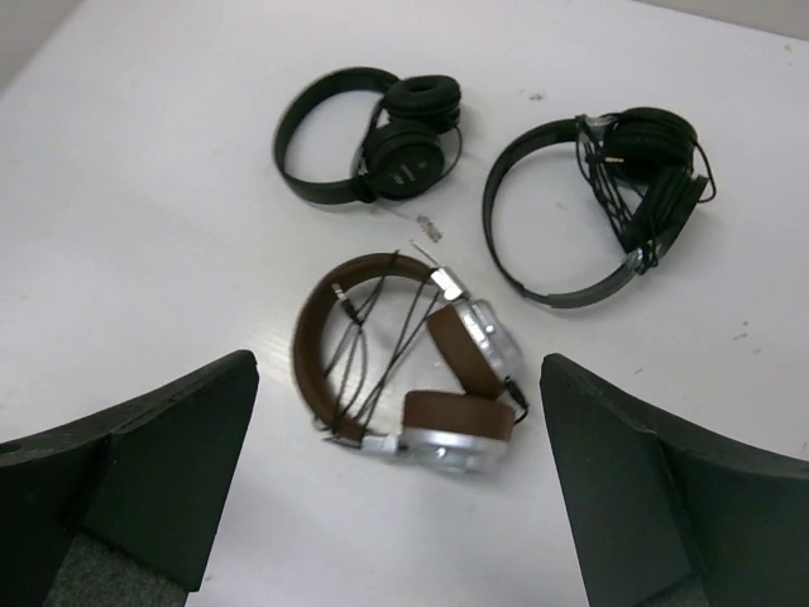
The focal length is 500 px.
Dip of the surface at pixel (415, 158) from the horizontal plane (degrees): 78
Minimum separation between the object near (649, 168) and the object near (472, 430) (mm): 33
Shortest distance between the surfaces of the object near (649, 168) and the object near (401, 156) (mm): 30
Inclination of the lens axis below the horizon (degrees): 69
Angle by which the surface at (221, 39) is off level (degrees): 0
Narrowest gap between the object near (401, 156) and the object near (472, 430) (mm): 66
